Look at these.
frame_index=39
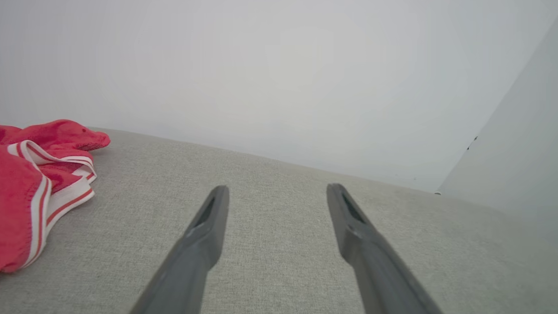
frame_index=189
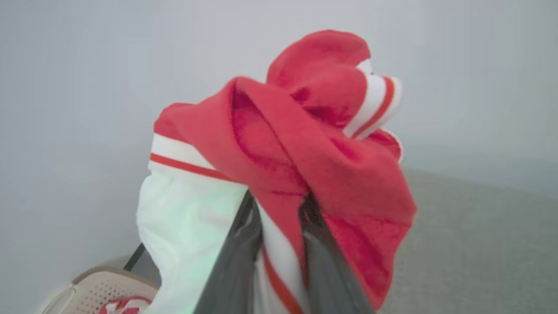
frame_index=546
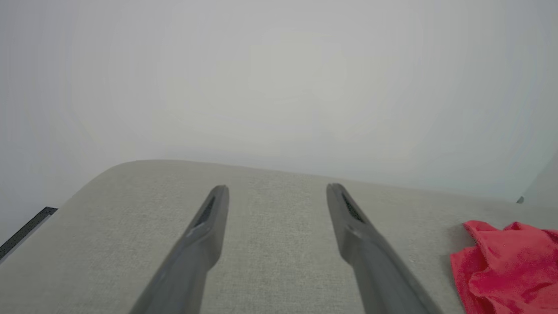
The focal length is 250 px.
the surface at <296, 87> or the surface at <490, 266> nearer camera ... The surface at <490, 266>
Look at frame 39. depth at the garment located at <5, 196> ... 0.183m
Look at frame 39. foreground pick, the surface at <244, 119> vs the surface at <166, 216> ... The surface at <166, 216>
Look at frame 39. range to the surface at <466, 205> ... 0.509m
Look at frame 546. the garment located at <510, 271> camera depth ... 0.254m
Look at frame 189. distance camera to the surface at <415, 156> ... 0.442m
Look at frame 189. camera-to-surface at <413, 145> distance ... 0.433m
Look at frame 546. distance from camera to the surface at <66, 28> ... 0.446m
